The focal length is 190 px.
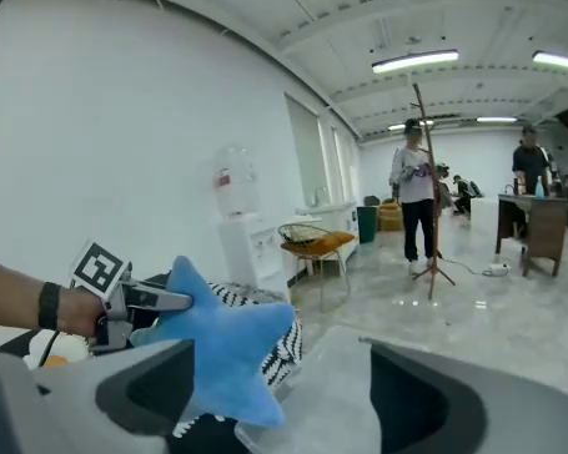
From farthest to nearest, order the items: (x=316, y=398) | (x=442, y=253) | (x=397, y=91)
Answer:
(x=397, y=91), (x=442, y=253), (x=316, y=398)

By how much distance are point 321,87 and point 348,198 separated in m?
2.478

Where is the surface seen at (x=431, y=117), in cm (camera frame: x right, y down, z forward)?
(392.9, -307.8, 412.5)

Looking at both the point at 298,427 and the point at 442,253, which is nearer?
the point at 298,427

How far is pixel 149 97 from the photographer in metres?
0.928

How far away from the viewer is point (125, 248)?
79.1 centimetres

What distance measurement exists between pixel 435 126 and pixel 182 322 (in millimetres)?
6432

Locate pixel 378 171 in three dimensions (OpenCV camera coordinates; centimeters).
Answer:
(281.6, -171.5, 532.8)

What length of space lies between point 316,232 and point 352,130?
191.82 inches

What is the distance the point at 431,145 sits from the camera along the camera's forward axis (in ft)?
4.173

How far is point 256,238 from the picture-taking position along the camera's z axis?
1.194 meters

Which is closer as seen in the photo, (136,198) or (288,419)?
(288,419)

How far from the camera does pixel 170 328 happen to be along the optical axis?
0.823 ft

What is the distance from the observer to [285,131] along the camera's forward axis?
2.184 meters

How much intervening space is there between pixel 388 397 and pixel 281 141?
2.292 meters

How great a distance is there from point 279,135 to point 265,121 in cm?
23.6

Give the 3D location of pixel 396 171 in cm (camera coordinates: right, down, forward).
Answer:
(111.4, -58.0, 173.5)

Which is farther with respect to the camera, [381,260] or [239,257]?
[381,260]

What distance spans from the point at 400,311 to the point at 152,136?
80.68 inches

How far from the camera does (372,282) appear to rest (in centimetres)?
178.3

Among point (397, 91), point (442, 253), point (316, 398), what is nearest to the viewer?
point (316, 398)

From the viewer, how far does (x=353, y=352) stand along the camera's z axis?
2.429ft

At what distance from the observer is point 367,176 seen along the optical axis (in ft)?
18.167
